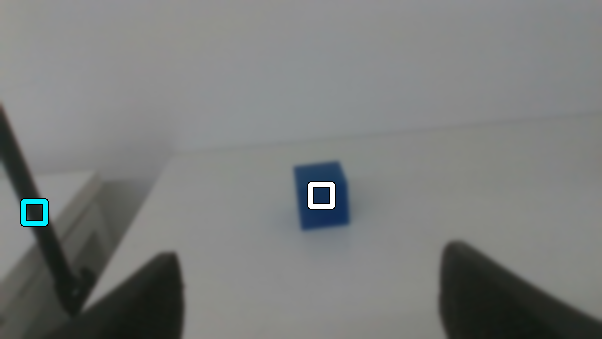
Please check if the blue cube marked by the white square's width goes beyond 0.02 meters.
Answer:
yes
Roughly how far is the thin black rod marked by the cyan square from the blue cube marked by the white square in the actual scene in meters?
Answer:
0.274
